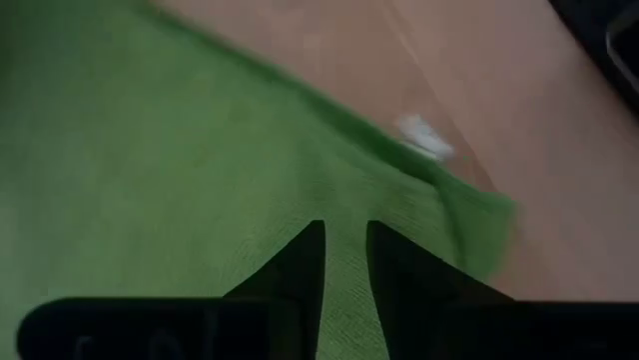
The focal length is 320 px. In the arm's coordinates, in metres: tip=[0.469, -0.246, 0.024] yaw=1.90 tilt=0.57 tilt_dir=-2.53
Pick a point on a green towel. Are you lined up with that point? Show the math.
Green towel: pixel (178, 155)
Where the gripper would land: (355, 241)
Gap right in the image: about -0.076 m
Gap up in the image: about 0.038 m
Image right, in the arm's axes = (cos(yaw), sin(yaw)) = (cos(1.90), sin(1.90)) = (-0.323, 0.946)
Image up, in the arm's axes = (-sin(yaw), cos(yaw)) = (-0.946, -0.323)
Move = gap right * image right + gap up * image up = -0.076 * (-0.323, 0.946) + 0.038 * (-0.946, -0.323) = (-0.011, -0.084) m
Goal = tip + move = (0.469, -0.246) + (-0.011, -0.084) = (0.458, -0.330) m
Distance to move = sqrt((-0.011)^2 + (-0.084)^2) = 0.085 m
Lined up (within 0.02 m)? 0.085 >= 0.02, so no
